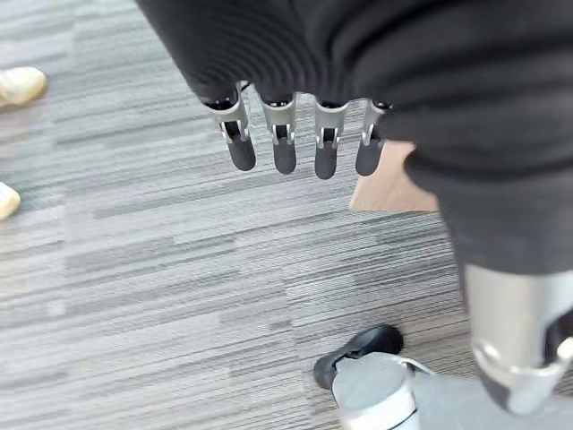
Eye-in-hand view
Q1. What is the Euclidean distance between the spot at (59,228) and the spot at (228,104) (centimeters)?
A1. 66.2 cm

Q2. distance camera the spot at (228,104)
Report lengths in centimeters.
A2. 10.9 cm

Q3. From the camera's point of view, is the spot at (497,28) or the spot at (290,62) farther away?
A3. the spot at (290,62)

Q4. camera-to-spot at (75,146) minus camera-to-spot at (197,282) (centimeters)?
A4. 8.3 cm

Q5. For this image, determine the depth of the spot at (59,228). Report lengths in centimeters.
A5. 58.3 cm

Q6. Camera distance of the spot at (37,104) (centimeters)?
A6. 66.3 cm

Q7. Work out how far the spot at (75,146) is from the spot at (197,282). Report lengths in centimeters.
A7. 42.8 cm

